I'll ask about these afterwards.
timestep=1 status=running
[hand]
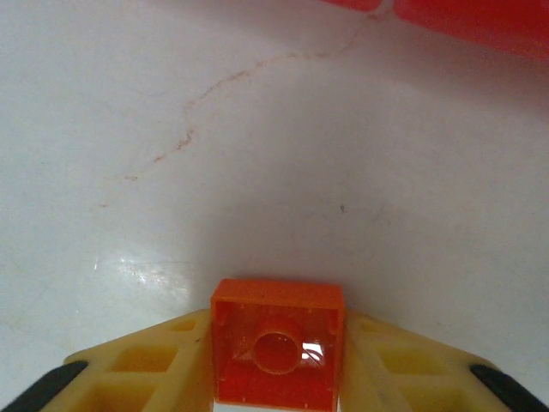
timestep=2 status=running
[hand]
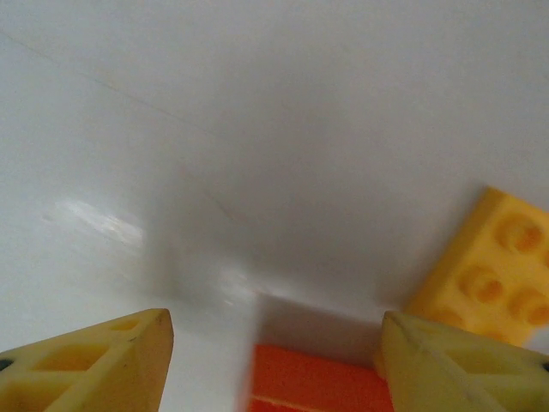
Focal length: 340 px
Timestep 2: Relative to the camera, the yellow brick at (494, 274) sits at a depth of 8.8 centimetres.
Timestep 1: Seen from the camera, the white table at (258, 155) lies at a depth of 8.4 centimetres.
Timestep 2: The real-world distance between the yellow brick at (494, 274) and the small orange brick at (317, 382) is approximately 5.7 centimetres.
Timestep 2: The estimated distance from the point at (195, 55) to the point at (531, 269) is 10.2 centimetres.
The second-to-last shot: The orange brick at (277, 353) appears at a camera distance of 8.3 centimetres.
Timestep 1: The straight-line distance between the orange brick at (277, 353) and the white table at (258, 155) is 5.0 centimetres.
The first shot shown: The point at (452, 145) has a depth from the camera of 7.8 centimetres.
